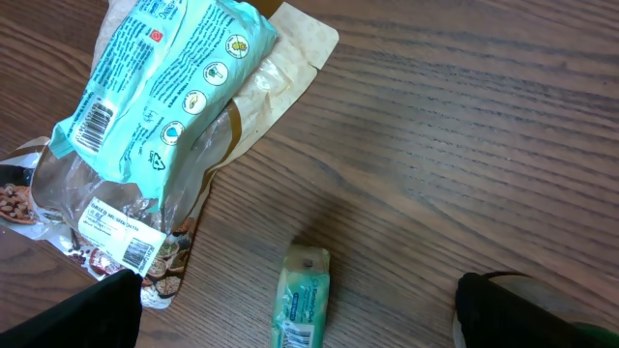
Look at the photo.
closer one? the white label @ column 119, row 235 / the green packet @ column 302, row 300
green packet
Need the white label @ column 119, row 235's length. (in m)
0.049
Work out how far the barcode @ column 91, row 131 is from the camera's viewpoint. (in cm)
16.4
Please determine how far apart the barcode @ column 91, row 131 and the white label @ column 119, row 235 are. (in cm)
6.6
